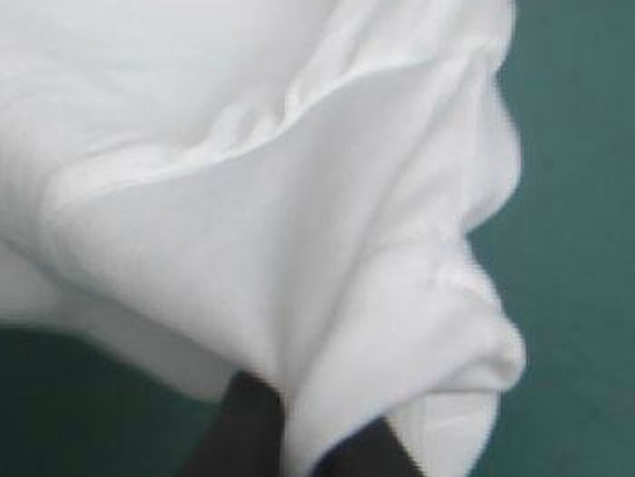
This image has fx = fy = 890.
Give the depth of the surface at [144, 468] relative to the camera. (Unit: millimetres)
Answer:
around 298 millimeters
please estimate depth for the surface at [162, 461]
(Unit: millimetres)
Answer:
around 298 millimeters
So how far is the surface at [144, 468] from the surface at [271, 419]? (Unit: millimetres)
Answer:
around 208 millimeters
